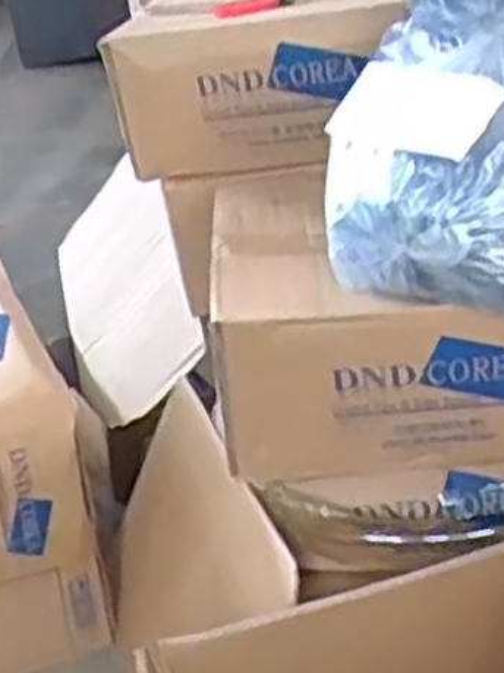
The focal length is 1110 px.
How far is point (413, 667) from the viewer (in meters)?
0.754

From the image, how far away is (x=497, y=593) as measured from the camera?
0.724 m

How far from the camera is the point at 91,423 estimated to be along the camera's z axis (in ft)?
4.212

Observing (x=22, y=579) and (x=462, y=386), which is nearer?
(x=462, y=386)

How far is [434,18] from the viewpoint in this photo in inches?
33.75

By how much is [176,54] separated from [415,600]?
553mm

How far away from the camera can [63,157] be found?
7.959 feet

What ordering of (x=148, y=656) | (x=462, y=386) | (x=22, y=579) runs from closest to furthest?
1. (x=148, y=656)
2. (x=462, y=386)
3. (x=22, y=579)

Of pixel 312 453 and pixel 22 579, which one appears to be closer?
pixel 312 453

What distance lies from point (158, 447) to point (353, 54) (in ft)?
1.331

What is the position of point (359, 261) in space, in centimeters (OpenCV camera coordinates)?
(7.9, -5.4, 81.2)

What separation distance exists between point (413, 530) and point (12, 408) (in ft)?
1.149

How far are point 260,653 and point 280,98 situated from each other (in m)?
0.524

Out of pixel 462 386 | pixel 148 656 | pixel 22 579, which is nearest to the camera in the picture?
pixel 148 656

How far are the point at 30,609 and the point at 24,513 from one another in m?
0.097

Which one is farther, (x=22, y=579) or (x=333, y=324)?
(x=22, y=579)

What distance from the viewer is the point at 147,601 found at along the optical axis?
3.396ft

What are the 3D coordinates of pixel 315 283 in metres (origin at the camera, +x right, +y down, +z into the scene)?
(0.050, -0.041, 0.864)

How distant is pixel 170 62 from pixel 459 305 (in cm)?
40.7

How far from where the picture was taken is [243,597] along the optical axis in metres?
0.871

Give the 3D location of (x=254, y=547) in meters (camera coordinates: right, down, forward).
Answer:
(0.002, 0.168, 0.878)

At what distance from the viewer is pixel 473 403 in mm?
830

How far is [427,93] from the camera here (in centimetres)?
79.2
